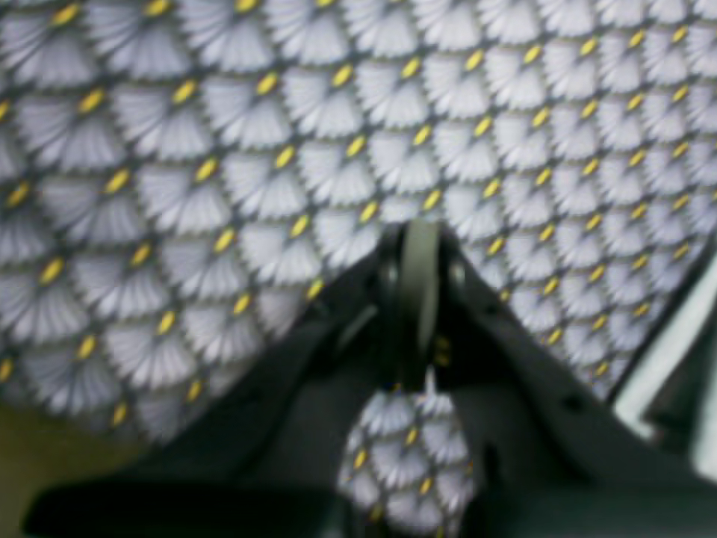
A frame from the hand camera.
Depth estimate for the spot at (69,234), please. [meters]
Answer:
About 0.155 m.
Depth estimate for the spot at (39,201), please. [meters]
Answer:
About 0.152 m.
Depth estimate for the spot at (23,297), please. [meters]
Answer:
About 0.155 m.
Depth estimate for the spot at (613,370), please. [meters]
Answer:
About 0.202 m.
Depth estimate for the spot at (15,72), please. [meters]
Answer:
About 0.145 m.
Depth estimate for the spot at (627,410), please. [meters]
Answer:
About 0.201 m.
